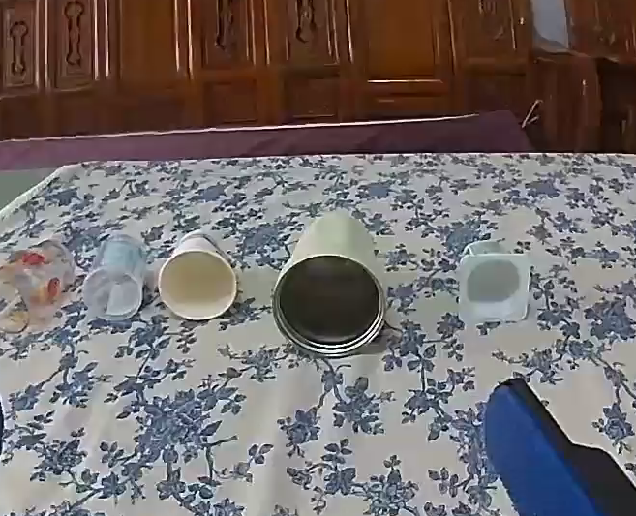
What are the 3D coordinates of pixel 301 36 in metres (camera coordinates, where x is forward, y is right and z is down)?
(1.523, -0.035, -0.592)

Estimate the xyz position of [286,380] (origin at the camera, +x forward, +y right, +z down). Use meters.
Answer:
(0.471, -0.024, 0.098)

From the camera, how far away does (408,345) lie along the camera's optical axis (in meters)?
0.504

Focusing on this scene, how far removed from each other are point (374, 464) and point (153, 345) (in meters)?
0.239

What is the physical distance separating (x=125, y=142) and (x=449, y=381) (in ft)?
4.291

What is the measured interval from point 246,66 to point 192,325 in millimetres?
1173

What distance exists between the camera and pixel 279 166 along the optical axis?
917 millimetres

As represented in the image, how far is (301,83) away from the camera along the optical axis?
5.062ft

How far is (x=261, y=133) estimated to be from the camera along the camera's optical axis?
148.0 cm

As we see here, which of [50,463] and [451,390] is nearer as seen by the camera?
[50,463]

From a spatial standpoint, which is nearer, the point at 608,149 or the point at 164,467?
the point at 164,467

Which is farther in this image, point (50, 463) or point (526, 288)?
point (526, 288)

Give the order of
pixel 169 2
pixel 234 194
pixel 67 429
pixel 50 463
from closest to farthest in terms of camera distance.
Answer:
pixel 50 463
pixel 67 429
pixel 234 194
pixel 169 2

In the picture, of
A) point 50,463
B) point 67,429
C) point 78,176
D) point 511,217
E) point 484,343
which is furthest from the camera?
point 78,176

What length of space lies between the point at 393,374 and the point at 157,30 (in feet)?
4.696

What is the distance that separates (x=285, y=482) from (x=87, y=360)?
0.755 ft

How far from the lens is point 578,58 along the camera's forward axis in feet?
3.092

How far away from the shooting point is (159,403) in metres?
0.451

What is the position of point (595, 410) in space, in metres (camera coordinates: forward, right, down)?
(0.407, 0.212, 0.116)

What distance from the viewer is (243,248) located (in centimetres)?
68.3

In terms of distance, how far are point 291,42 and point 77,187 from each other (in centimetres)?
86.4

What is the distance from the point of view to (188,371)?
487 millimetres

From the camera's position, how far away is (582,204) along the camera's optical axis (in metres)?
0.727
